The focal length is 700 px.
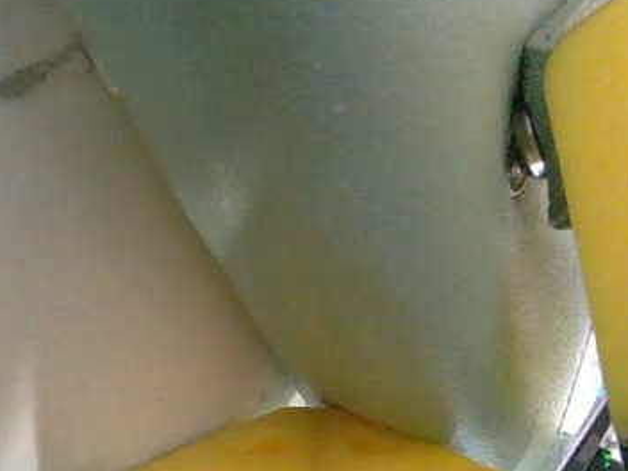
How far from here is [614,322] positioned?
0.193ft

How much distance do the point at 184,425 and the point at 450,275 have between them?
0.033m

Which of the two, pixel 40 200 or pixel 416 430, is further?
pixel 416 430

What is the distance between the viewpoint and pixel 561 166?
66 millimetres

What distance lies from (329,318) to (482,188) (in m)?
0.020

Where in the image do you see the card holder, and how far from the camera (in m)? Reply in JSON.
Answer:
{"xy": [347, 106], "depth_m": 0.055}

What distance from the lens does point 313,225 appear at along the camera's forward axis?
0.204ft

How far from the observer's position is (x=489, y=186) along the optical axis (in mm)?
71

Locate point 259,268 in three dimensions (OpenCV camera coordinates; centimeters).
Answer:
(-0.5, 0.3, 6.7)

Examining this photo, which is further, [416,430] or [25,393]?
[416,430]

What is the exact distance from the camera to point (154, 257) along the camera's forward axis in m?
0.065

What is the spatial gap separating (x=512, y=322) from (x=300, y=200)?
3.6 centimetres

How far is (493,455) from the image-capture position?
0.294ft

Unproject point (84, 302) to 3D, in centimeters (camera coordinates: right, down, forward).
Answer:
(-1.9, 0.6, 5.9)

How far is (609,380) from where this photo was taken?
5.8 cm

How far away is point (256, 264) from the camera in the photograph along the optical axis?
0.067 metres

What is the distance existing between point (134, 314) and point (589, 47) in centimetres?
5.0
